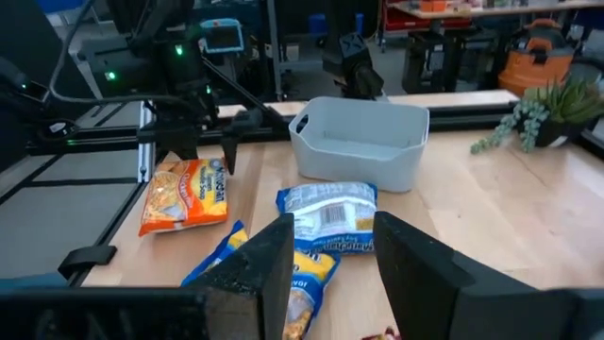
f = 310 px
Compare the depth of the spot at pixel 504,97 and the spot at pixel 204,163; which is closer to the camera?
The spot at pixel 204,163
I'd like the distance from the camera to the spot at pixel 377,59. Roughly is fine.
Roughly 359 cm
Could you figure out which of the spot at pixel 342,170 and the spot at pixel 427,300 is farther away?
The spot at pixel 342,170
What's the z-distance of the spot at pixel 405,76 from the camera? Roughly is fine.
Roughly 286 cm
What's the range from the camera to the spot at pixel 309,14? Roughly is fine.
Roughly 334 cm
